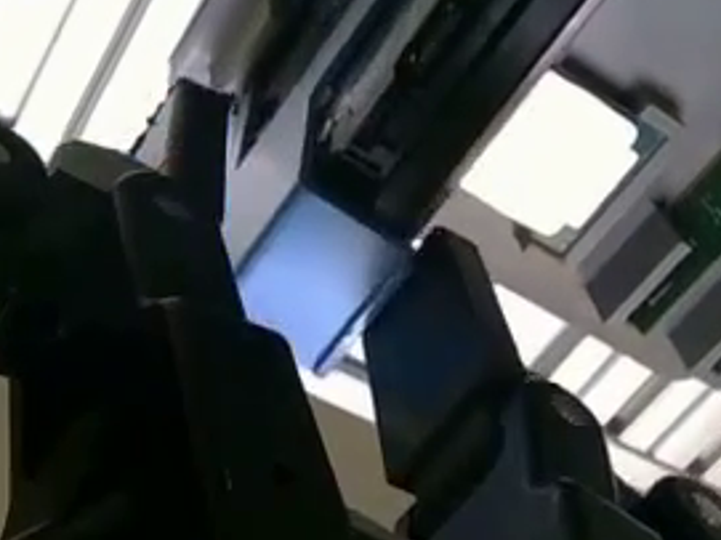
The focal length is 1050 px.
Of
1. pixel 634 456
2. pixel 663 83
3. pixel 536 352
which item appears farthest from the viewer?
pixel 634 456

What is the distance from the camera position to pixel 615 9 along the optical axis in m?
0.297

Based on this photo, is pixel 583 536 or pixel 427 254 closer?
pixel 583 536

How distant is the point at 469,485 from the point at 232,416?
0.044m

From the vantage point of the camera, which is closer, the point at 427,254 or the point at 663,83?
the point at 427,254

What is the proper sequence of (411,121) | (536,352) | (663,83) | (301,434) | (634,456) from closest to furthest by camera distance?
1. (301,434)
2. (411,121)
3. (663,83)
4. (536,352)
5. (634,456)

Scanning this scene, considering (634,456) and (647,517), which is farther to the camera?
(634,456)

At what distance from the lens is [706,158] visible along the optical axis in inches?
12.77

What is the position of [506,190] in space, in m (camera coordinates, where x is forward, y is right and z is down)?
(0.308, 0.042, -0.023)

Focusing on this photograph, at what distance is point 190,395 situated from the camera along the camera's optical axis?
0.082 m

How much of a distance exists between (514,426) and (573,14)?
2.45 inches

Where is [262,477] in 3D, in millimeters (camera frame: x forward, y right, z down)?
(78, -7, 15)

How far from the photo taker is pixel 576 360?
371mm

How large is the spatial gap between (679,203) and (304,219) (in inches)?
8.08

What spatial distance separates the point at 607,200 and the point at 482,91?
0.178 metres

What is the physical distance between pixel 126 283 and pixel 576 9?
8.0 centimetres

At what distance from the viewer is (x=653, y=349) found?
36.0 centimetres

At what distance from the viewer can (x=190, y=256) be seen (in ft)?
0.329

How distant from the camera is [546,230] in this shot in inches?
12.48

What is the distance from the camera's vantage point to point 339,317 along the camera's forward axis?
6.12 inches

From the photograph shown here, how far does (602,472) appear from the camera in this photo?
0.112m

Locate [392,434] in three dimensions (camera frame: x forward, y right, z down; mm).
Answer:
(135, 4, 21)

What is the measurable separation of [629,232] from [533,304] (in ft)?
0.126
